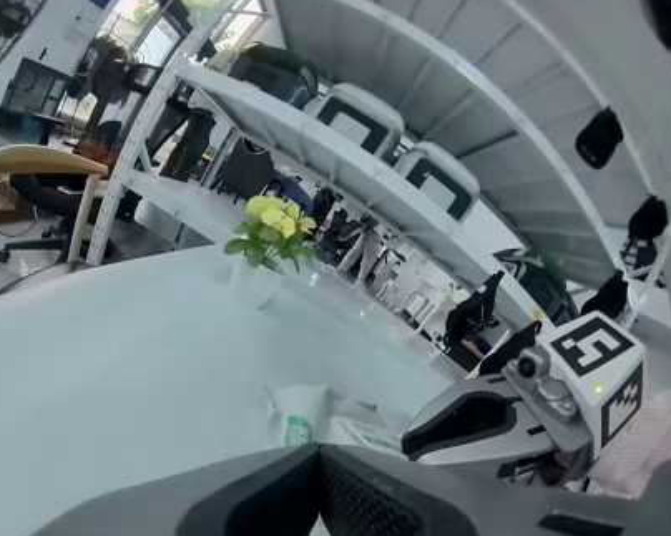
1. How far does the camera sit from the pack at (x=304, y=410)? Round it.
16 cm
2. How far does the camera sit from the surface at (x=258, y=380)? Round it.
22 cm
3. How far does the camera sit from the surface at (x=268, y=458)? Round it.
8 cm
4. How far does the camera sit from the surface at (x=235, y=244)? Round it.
31 cm
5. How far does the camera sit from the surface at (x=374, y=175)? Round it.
65 cm
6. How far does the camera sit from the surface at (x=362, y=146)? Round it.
79 cm
